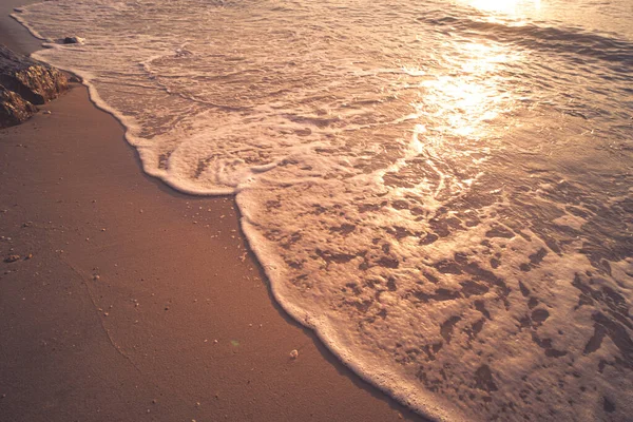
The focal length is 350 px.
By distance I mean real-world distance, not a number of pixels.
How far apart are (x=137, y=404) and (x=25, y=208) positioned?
2.06 m

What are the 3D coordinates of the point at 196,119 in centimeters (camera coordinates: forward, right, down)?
(432, -146, -111)

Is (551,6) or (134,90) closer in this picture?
(134,90)

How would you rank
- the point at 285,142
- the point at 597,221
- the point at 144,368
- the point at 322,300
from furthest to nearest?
1. the point at 285,142
2. the point at 597,221
3. the point at 322,300
4. the point at 144,368

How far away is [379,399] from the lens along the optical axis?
5.95 ft

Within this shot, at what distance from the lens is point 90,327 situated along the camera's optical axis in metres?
2.04

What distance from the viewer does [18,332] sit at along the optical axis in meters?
1.98

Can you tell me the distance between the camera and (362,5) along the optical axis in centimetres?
960

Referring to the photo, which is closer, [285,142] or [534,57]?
[285,142]

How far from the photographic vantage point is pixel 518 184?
3.27 m

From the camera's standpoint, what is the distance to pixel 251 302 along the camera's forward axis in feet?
7.41

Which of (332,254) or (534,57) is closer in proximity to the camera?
(332,254)

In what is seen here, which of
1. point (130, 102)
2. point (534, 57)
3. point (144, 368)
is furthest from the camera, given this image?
point (534, 57)

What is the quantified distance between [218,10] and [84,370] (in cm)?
1011

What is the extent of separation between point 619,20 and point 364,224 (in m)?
8.84

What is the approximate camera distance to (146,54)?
6578 millimetres

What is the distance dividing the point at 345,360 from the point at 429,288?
0.77 m

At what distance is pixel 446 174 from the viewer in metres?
3.36

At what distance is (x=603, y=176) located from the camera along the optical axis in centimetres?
339

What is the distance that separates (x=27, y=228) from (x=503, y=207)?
376 cm

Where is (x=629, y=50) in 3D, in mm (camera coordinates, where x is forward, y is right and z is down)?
(6184, 5455, -2805)

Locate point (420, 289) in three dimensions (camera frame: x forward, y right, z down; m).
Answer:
(2.34, 0.69, 0.52)

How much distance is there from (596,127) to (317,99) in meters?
3.38
